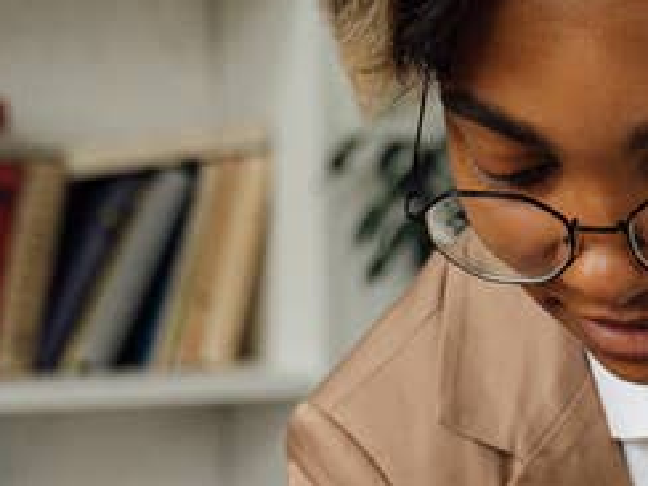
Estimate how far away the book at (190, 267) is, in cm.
193.2
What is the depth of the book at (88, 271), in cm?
189.5
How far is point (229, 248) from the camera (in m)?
1.937
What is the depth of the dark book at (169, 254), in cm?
193.7
